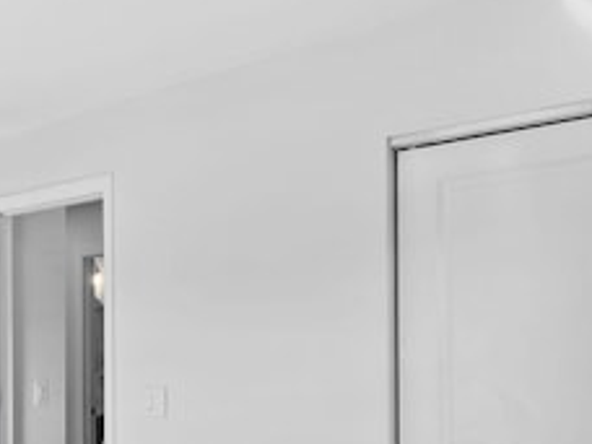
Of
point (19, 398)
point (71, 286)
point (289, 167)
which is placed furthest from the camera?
point (71, 286)

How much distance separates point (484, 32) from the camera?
2810 mm

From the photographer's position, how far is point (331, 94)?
306 centimetres

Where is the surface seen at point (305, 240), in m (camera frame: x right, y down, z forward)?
(0.02, 0.08, 3.04)

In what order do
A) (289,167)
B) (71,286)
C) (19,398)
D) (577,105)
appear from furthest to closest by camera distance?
1. (71,286)
2. (19,398)
3. (289,167)
4. (577,105)

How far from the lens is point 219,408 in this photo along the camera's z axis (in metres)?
3.15

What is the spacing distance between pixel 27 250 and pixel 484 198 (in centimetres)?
256

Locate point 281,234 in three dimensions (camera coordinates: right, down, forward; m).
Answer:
(-0.07, 0.06, 3.10)

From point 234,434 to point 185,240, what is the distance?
832mm

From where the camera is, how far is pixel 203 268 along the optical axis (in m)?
3.28

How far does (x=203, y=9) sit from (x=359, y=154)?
727 mm

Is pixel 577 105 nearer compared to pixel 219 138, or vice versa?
pixel 577 105

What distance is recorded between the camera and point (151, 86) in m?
3.49

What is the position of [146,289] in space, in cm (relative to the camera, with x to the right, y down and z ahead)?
(-65, 29, 344)

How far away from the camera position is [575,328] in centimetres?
257

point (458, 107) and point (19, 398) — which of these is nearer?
point (458, 107)

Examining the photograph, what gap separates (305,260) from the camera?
119 inches

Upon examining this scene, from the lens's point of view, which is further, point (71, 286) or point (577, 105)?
point (71, 286)

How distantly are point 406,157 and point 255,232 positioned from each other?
0.62m

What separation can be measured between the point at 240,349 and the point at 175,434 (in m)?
0.50

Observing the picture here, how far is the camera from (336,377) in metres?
2.89

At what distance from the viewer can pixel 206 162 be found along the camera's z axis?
333 cm

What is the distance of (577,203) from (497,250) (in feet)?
0.85
